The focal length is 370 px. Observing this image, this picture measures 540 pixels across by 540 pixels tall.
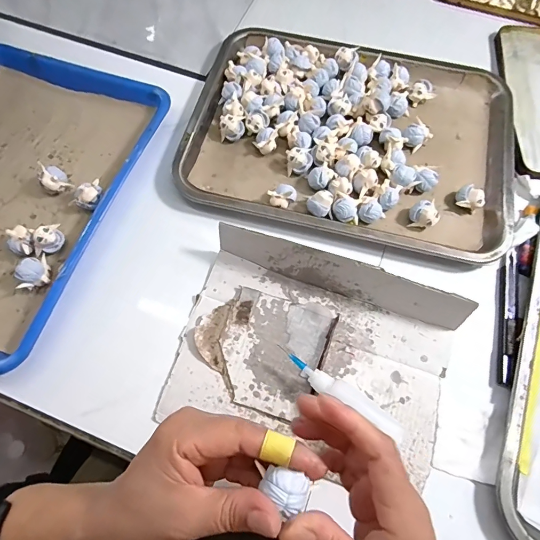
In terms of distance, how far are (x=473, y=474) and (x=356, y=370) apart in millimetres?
120

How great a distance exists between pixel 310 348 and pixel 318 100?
0.268 meters

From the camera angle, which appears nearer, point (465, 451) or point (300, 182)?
point (465, 451)

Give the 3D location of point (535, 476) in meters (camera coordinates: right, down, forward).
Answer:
(0.213, 0.166, 0.299)

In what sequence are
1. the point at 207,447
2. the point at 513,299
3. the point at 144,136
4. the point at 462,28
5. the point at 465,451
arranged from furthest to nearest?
the point at 462,28 → the point at 144,136 → the point at 513,299 → the point at 465,451 → the point at 207,447

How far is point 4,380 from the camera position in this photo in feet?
1.098

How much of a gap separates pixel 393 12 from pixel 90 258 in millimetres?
506

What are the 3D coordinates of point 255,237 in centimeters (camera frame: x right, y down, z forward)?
(-1.3, -2.9, 33.2)

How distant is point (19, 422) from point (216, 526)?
102.0cm

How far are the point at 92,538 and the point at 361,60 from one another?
503 mm

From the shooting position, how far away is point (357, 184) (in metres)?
0.378

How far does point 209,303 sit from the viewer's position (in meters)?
0.349

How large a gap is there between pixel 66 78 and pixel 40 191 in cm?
15.2

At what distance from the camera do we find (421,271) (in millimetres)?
370

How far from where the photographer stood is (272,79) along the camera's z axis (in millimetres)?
416

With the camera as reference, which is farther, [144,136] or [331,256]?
[144,136]

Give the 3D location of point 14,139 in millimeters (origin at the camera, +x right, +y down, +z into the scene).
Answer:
(-291, -149, 425)

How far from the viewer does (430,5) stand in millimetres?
499

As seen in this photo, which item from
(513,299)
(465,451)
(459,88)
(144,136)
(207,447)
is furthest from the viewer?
(459,88)

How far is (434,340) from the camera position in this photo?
0.338m

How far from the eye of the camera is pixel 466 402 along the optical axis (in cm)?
32.5

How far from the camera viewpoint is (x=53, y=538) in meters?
0.210

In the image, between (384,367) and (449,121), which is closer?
(384,367)
